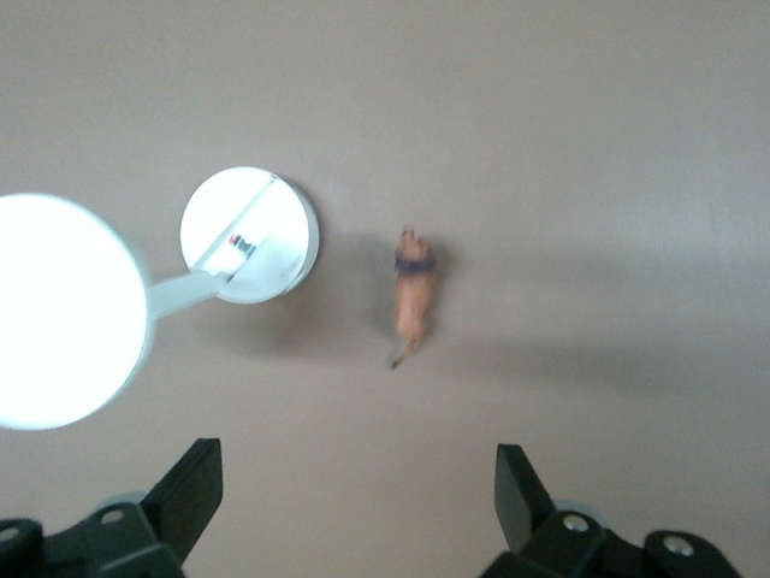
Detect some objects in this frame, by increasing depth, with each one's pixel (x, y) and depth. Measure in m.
white desk lamp: [78, 311], 0.231 m
brown toy animal figurine: [415, 259], 0.358 m

